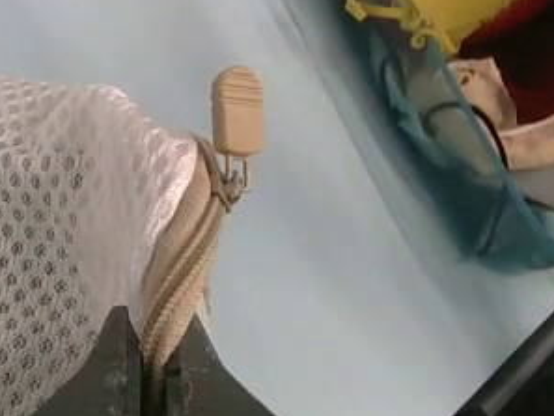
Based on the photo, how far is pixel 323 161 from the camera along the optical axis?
19.77 inches

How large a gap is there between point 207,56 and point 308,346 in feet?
0.62

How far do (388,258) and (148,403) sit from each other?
420 millimetres

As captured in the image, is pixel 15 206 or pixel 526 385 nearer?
pixel 15 206

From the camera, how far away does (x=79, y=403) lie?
91 mm

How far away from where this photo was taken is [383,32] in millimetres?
548

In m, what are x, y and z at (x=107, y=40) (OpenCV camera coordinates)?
(-0.095, -0.094, 0.401)

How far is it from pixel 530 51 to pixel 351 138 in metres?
0.14

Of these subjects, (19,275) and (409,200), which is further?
(409,200)

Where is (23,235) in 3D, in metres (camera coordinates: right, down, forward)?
(-0.064, 0.007, 0.177)

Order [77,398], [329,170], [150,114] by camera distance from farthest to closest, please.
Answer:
[329,170] > [150,114] > [77,398]

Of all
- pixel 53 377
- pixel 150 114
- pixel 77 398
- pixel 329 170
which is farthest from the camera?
pixel 329 170

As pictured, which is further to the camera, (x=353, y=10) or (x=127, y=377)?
(x=353, y=10)

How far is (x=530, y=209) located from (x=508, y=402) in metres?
0.13

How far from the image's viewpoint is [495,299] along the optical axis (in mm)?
580

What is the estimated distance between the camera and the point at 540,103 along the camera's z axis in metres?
0.54

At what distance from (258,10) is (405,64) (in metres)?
0.11

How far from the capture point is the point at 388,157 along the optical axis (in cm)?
56.0

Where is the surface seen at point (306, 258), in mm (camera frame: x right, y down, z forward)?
(16, 29, 448)

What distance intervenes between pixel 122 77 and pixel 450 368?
28.8 centimetres

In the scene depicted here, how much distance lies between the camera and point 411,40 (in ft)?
1.71

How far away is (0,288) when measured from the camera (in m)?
0.17

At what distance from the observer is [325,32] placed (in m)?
0.58
